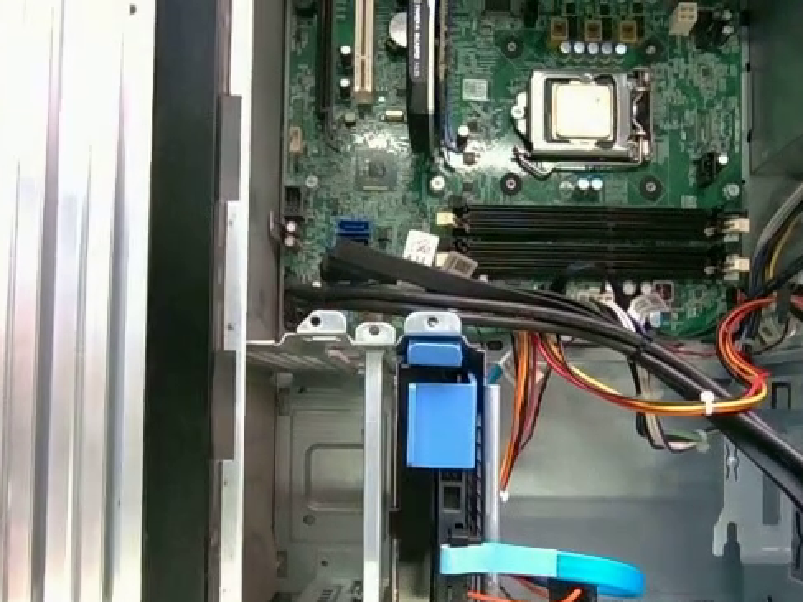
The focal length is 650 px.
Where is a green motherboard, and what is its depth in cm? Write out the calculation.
Location: (353, 167)
Edges: (286, 136), (742, 136)
Span in the image = 742 − 286 = 456 px
Actual span ≈ 24.5 cm
Depth = focal length × actual span ÷ span in the image = 650 × 24.5 ÷ 456 = 34.9 cm
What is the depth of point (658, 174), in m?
0.347
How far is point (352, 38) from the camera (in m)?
0.342
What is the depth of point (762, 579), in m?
0.327
